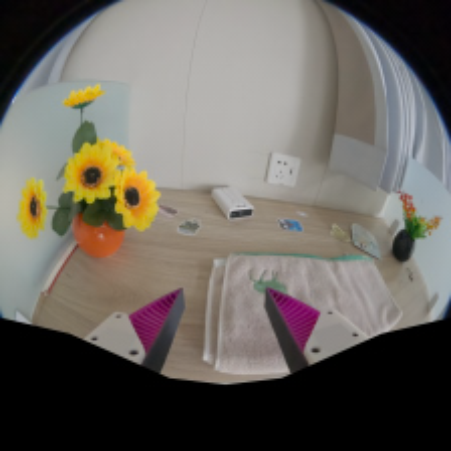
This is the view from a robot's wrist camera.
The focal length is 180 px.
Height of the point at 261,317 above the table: 2.1 cm
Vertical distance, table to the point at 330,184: 8.3 cm
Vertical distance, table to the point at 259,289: 2.0 cm
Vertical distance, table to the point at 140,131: 17.3 cm
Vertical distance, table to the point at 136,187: 13.7 cm
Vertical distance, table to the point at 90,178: 16.3 cm
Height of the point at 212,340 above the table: 0.0 cm
